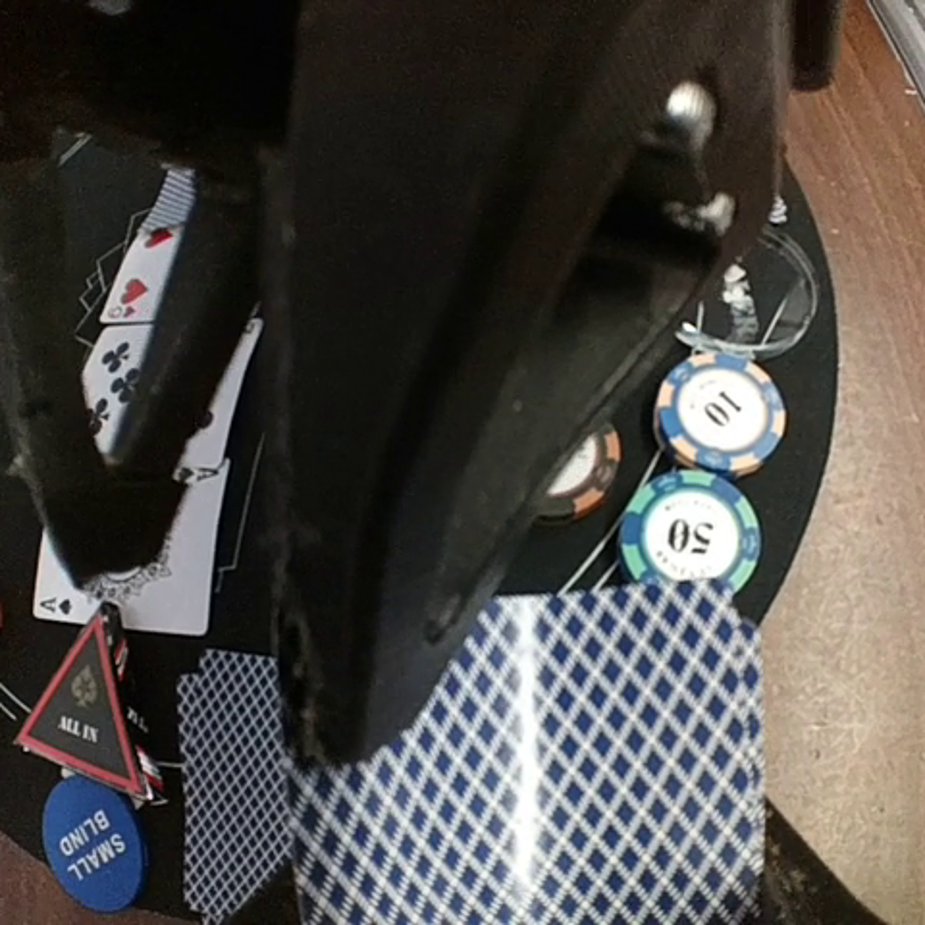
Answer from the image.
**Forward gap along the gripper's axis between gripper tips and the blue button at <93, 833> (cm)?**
Estimated 3.1 centimetres.

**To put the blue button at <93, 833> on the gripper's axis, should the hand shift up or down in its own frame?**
To aim directly at the blue button at <93, 833>, the end effector must shift, in its own frame, down.

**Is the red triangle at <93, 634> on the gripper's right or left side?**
I'm going with left.

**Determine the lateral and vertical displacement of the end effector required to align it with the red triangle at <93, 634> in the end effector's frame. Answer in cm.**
Go 15.3 centimetres to the left and 3.2 centimetres down.

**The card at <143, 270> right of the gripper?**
no

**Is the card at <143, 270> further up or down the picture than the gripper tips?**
In the picture, the card at <143, 270> appears further up.

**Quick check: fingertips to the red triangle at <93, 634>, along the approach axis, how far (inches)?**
Close to 2.9 inches.

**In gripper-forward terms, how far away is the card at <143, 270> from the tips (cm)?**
The card at <143, 270> is 19.2 centimetres ahead.

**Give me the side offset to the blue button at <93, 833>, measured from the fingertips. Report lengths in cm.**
It comes to 15.3 centimetres to the left.

